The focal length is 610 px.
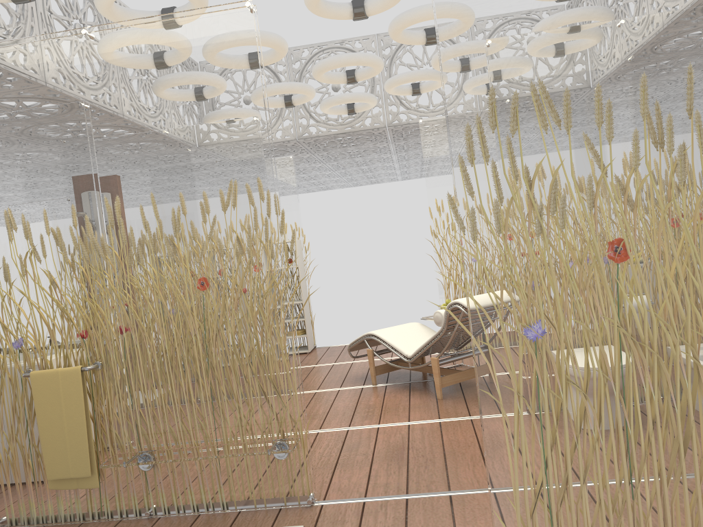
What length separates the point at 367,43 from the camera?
8028mm

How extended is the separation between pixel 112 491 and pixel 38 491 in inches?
16.6

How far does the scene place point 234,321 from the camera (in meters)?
3.14

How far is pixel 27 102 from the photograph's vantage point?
3.21 metres

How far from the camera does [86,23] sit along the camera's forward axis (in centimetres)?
534

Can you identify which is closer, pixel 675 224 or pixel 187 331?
pixel 675 224

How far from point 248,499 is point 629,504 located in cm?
202

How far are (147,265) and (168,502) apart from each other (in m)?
1.26

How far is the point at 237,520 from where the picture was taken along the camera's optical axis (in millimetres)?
3092

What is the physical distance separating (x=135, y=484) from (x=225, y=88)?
7.00 ft

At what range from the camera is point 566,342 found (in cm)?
176

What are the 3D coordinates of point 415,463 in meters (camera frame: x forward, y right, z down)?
(3.58, 0.37, 1.18)

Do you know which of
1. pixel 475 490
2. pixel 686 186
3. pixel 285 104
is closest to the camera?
pixel 686 186

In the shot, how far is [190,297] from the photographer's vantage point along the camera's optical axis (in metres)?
3.16

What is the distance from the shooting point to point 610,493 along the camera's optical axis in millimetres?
1761

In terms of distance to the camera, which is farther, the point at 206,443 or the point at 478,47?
the point at 206,443

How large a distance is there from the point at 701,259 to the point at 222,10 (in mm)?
2486

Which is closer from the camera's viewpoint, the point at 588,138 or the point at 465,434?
the point at 588,138

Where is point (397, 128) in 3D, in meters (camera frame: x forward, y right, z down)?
(8.11, 0.61, -1.80)

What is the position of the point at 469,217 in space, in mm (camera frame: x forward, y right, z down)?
(1770, 342, -133)

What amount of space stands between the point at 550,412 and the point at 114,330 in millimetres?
2332

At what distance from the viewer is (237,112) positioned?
10.2 ft

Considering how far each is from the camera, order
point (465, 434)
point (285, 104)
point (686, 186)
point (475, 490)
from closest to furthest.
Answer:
point (686, 186), point (475, 490), point (465, 434), point (285, 104)
